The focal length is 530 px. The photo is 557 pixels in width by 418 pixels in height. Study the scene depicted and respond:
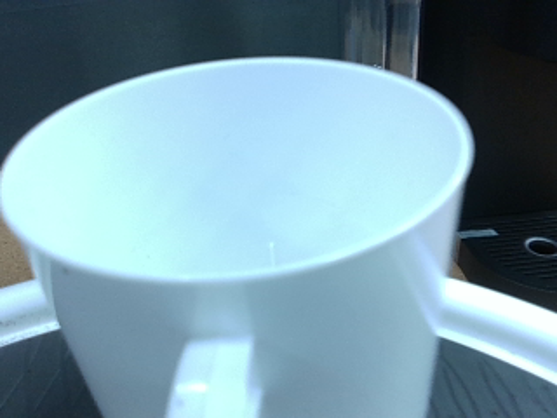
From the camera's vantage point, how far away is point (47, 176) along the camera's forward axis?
0.096 metres

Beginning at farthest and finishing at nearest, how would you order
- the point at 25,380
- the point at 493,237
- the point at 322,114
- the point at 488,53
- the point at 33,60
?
1. the point at 33,60
2. the point at 493,237
3. the point at 488,53
4. the point at 25,380
5. the point at 322,114

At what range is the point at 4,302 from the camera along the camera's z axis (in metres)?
0.162

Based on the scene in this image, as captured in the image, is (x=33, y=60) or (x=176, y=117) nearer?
(x=176, y=117)

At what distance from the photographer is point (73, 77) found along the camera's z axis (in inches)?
26.00

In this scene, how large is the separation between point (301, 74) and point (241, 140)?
0.068ft

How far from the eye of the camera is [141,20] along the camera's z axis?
643mm

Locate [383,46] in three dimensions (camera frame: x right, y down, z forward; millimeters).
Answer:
(77, -130, 428)

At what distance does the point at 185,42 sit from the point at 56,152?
602mm

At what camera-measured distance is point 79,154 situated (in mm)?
103

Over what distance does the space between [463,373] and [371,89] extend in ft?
0.269

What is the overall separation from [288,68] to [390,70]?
13.45 inches

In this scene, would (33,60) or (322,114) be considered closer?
(322,114)

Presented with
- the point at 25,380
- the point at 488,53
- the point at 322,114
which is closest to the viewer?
the point at 322,114

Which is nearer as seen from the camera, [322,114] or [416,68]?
[322,114]

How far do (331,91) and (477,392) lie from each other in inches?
3.36

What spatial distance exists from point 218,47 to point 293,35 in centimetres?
9.5

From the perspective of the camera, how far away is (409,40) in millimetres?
423

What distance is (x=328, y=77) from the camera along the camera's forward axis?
110 mm

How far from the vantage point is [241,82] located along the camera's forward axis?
11.6 cm

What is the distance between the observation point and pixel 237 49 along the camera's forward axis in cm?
67.2

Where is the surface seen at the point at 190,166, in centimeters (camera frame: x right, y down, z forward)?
(-2.2, -1.0, 12.2)

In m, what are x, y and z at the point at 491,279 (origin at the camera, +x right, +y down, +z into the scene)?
(0.159, 0.055, 0.417)
